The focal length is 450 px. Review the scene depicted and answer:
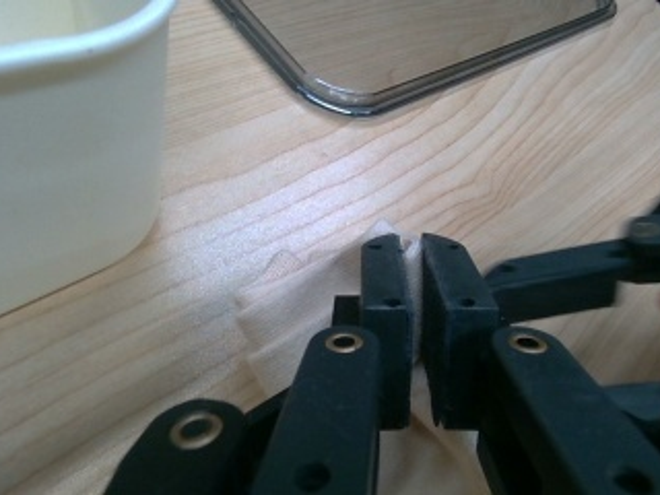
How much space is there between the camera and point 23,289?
0.362 ft

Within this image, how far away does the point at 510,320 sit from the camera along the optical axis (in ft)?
0.412

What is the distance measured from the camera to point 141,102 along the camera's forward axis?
0.086 m

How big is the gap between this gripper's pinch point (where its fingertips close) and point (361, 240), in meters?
0.041

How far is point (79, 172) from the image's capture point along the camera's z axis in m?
0.089

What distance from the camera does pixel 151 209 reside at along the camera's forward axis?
4.84 inches

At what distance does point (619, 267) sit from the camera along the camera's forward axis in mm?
111

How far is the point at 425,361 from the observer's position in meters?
0.091

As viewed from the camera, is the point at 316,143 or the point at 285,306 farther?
the point at 316,143

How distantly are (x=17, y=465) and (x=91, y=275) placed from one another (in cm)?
4.7

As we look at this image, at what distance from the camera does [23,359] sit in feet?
0.375

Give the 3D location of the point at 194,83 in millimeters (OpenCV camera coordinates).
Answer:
(-50, -62, 172)

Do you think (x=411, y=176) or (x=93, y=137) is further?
(x=411, y=176)

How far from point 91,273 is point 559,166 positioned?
0.203 m

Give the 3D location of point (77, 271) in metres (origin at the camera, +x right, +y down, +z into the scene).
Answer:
(-0.064, 0.006, 0.119)

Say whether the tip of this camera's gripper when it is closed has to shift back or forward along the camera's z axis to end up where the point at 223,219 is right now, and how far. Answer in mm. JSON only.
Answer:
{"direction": "forward", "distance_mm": 35}

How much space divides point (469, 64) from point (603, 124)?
0.088 meters

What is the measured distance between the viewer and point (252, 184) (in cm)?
15.7

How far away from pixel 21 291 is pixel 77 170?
4.2 cm

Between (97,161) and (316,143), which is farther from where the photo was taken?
(316,143)

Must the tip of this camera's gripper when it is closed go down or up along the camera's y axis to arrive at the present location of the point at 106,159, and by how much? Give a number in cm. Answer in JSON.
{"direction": "up", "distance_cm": 2.5}

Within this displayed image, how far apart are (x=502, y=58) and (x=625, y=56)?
12.6cm

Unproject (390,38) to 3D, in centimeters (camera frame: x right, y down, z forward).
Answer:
(3.1, -10.5, 22.2)

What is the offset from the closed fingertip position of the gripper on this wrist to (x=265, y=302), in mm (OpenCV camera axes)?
(-35, 6, 4)

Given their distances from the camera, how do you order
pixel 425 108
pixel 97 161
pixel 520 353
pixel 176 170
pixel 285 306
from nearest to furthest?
pixel 520 353 → pixel 97 161 → pixel 285 306 → pixel 176 170 → pixel 425 108

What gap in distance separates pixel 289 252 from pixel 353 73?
0.098 meters

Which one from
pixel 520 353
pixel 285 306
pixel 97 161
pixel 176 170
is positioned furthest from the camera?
pixel 176 170
